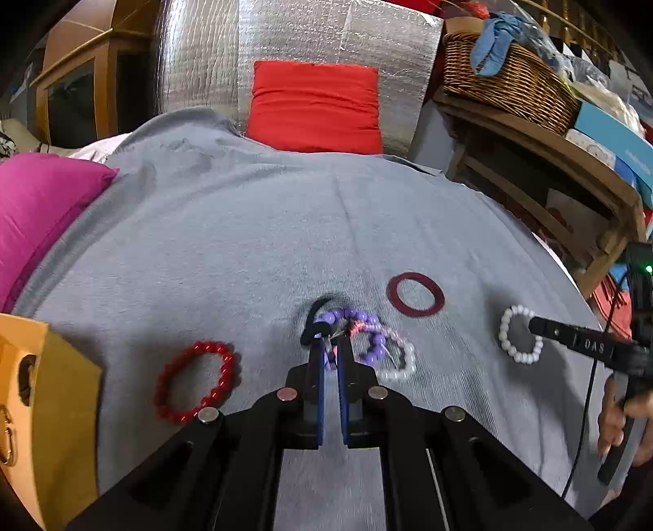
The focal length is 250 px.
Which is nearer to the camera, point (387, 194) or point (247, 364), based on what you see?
point (247, 364)

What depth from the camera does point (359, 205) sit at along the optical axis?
0.332 meters

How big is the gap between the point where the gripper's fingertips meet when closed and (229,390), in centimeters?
7.3

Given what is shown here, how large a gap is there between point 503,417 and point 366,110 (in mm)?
790

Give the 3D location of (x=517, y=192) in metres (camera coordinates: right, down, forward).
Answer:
(0.657, -0.305, 0.637)

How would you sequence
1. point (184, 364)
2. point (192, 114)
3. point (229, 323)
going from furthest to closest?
1. point (192, 114)
2. point (229, 323)
3. point (184, 364)

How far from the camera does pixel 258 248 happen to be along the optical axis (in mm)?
239

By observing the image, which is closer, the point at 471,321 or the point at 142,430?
the point at 142,430

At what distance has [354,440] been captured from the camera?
0.063 meters

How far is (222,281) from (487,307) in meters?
0.260

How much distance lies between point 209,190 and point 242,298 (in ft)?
0.718

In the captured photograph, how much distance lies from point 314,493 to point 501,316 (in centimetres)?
23.8

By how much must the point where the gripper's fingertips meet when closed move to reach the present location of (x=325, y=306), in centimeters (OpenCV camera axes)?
(0.0, -1.5, 6.5)

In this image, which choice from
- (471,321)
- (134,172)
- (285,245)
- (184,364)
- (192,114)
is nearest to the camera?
(184,364)

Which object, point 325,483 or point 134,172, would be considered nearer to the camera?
point 325,483

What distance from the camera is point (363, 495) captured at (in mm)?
102

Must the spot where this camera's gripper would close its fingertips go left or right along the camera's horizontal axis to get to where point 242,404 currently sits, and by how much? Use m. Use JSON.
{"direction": "left", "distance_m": 0.052}

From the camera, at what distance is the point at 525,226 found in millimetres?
455

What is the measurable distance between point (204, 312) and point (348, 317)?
4.43 inches

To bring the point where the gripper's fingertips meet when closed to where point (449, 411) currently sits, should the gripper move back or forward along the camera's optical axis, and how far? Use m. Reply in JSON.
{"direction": "back", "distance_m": 0.068}

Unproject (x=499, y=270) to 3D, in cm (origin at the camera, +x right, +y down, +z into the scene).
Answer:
(23.4, -1.5, 28.0)

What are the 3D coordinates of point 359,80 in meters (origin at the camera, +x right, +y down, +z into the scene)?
(0.105, -0.638, 0.608)

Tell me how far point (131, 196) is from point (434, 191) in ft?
1.767

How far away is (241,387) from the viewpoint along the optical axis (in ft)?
0.476

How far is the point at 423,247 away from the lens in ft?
0.914

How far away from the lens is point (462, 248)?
0.974 ft

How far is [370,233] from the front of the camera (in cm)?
28.2
